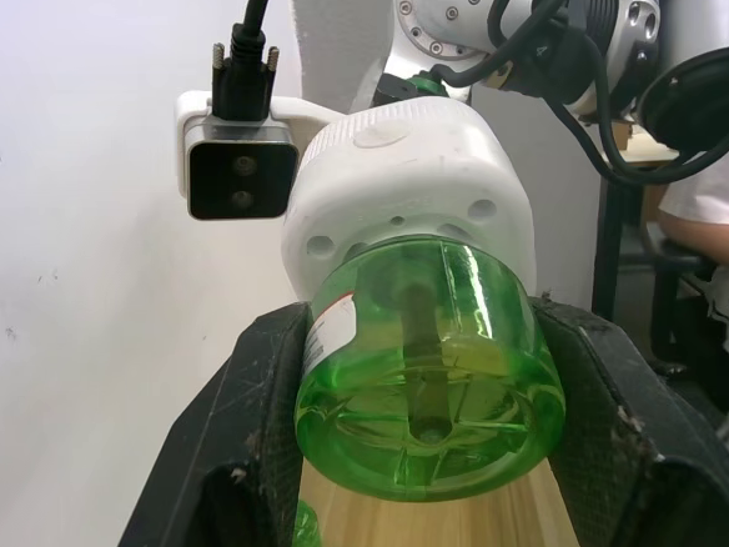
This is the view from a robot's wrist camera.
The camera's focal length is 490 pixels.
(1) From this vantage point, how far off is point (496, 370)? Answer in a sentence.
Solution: The camera is 2.7 inches from point (496, 370).
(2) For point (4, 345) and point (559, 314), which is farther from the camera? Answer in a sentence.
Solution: Point (4, 345) is farther.
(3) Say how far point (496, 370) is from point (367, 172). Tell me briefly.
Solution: About 1.9 inches.
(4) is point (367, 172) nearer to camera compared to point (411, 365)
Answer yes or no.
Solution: no
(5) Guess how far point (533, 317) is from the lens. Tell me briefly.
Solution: 3.1 inches, roughly.
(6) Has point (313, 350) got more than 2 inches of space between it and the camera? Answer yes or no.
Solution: yes
